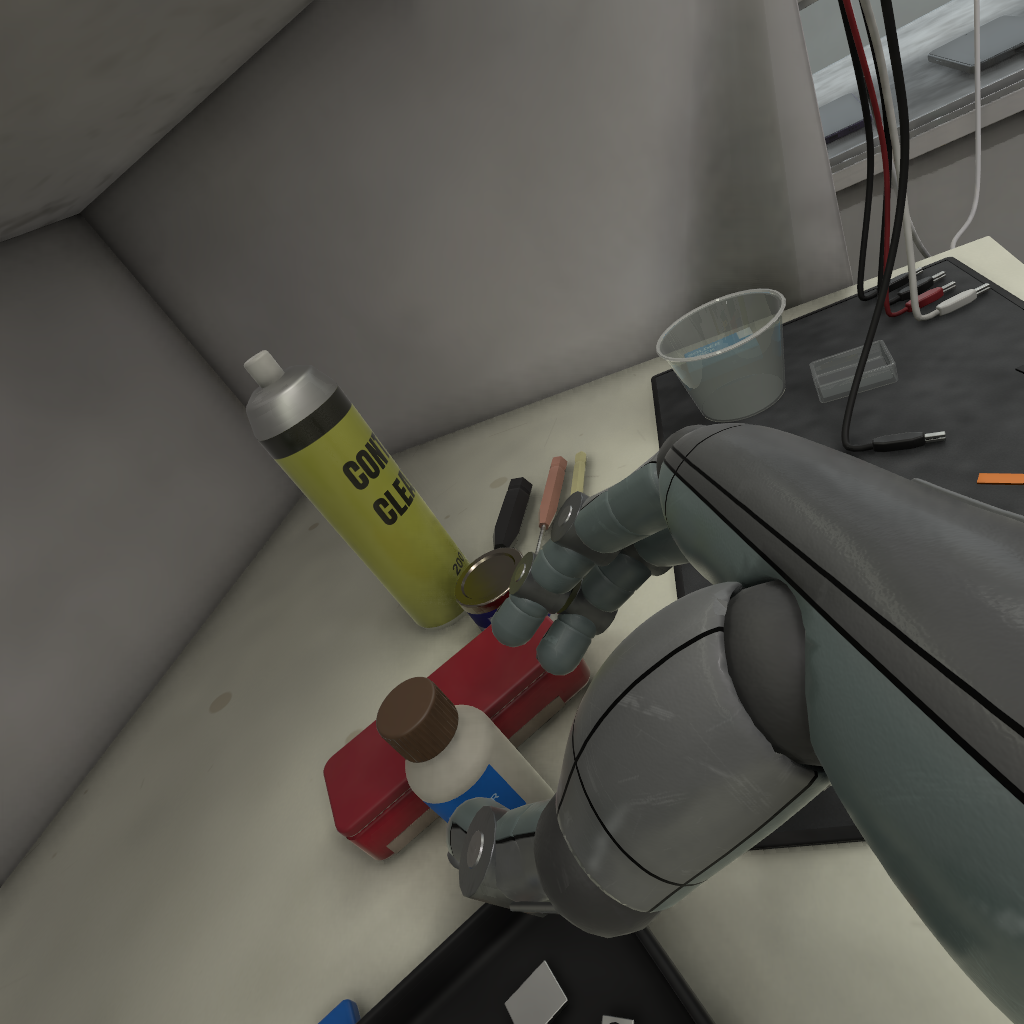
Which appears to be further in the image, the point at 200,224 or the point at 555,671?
the point at 200,224

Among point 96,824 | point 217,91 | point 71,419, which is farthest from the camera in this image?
point 71,419

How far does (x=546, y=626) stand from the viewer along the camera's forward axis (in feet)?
0.914

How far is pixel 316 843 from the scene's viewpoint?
28.9 cm

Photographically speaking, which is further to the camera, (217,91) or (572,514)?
(217,91)

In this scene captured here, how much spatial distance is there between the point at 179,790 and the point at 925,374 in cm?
50.8

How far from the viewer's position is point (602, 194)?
0.440 m

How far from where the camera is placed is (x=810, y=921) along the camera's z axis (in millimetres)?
175

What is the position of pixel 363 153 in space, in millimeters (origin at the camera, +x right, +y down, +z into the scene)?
(-115, -277, 459)

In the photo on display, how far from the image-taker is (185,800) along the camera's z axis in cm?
36.5

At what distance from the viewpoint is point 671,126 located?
404mm

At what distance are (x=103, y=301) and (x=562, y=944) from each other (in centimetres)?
62.2

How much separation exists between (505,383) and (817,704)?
513 mm

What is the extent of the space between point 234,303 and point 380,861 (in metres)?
0.515

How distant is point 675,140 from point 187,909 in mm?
543

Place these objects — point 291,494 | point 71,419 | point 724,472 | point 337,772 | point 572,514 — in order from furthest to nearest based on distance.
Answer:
point 291,494, point 71,419, point 337,772, point 572,514, point 724,472

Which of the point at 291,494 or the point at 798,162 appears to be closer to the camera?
the point at 798,162

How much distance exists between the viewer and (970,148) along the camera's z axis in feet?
1.827

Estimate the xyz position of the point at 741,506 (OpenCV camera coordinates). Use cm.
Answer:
(3.9, -0.1, 10.0)

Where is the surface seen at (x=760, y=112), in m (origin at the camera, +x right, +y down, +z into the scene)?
(0.163, -0.261, 0.388)

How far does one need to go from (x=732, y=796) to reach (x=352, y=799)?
21.7 cm

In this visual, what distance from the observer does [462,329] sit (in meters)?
0.536

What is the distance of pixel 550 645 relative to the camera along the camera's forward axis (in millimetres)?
215
